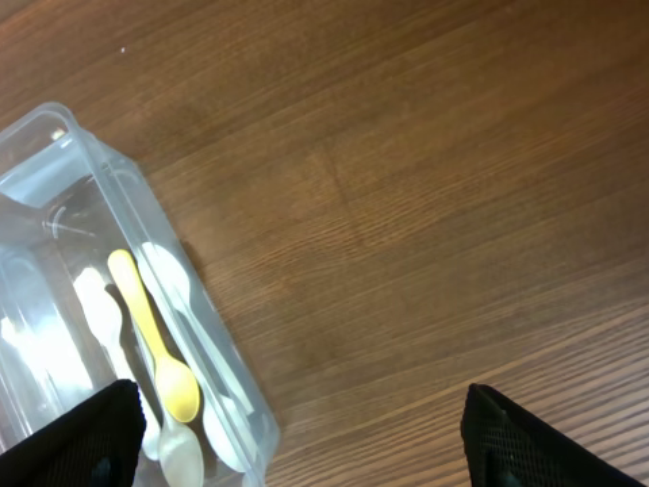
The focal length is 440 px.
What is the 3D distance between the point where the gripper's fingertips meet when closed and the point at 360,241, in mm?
272

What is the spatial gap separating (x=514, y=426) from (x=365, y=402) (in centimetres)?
29.0

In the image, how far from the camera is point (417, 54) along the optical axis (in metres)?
0.371

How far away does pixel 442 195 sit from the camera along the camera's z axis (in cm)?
35.7

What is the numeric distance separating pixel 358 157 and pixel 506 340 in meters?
0.184

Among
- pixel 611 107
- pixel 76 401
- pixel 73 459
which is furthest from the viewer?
pixel 76 401

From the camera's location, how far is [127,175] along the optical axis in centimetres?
37.7

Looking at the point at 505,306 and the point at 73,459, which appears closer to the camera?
the point at 73,459

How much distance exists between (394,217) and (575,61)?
0.613 feet

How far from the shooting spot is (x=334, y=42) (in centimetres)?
38.2

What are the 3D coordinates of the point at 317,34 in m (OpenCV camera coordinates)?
(-0.007, -0.185, 0.385)

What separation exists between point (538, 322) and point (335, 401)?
0.167 m

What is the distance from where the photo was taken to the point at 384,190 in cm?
36.4

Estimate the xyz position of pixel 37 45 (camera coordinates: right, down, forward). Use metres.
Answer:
(-0.292, -0.201, 0.426)

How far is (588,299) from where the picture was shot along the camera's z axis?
1.098ft

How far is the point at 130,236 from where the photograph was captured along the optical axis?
1.039 feet

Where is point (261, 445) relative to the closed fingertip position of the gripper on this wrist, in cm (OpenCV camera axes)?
(-4.6, 13.1, 26.1)

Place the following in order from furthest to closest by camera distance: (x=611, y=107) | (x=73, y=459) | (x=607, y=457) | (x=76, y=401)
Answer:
(x=76, y=401)
(x=611, y=107)
(x=607, y=457)
(x=73, y=459)

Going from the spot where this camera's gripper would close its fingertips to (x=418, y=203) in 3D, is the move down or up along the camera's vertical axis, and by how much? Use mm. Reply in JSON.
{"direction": "up", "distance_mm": 67}

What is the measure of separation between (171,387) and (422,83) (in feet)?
1.085

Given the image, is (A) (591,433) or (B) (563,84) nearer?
(A) (591,433)

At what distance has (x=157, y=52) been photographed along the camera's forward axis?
40.6cm

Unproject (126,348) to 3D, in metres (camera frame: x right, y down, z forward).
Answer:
(-0.175, 0.093, 0.379)

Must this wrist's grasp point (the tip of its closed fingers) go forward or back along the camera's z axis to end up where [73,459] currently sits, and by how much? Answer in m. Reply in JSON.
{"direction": "back", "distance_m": 0.029}

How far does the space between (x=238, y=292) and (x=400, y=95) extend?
0.215 metres

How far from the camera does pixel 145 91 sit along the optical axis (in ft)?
1.324

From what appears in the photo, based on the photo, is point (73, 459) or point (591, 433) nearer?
point (73, 459)
